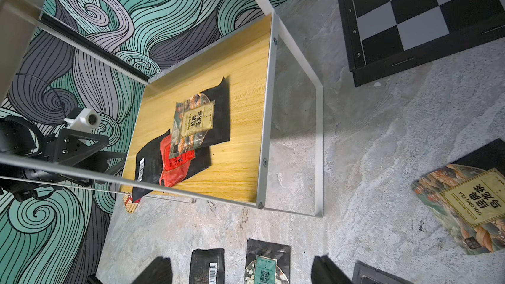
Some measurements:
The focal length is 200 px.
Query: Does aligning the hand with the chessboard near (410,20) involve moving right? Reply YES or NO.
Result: YES
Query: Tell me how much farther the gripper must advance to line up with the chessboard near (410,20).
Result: Looks like 0.22 m.
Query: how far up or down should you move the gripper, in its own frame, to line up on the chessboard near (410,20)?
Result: Shift 0.11 m up.
